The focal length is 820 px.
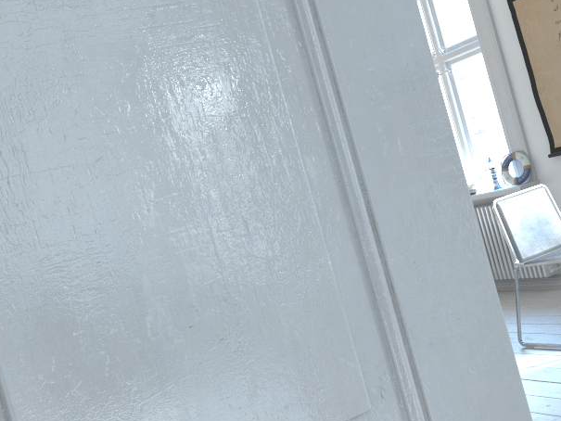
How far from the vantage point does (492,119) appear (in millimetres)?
5944

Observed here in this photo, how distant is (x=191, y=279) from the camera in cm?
69

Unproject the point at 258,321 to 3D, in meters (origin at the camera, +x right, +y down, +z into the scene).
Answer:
(-0.02, 0.10, 0.72)

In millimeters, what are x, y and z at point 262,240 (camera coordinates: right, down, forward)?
(-15, 27, 726)

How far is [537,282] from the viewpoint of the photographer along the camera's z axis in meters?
5.76

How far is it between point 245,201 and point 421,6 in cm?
585

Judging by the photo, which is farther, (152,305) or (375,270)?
(375,270)

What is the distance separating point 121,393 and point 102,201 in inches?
6.0

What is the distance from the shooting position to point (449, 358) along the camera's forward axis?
2.64ft

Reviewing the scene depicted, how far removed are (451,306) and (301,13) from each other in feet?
1.05

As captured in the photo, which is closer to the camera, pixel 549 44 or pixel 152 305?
pixel 152 305

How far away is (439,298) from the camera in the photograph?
808 mm

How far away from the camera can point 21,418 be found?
617 mm

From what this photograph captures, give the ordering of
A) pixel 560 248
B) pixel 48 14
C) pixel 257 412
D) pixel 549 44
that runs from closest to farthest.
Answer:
pixel 48 14
pixel 257 412
pixel 560 248
pixel 549 44

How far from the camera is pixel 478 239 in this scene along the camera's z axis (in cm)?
84

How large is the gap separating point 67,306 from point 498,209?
13.1 feet

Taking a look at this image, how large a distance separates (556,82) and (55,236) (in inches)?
196

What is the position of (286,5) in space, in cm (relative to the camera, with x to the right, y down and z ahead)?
(1, -19, 77)

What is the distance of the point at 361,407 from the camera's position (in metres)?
0.75

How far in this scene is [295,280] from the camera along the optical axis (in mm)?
736

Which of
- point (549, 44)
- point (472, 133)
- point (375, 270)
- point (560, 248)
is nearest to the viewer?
point (375, 270)

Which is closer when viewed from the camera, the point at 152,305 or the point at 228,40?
the point at 152,305

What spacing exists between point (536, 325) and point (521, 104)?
1.57 meters
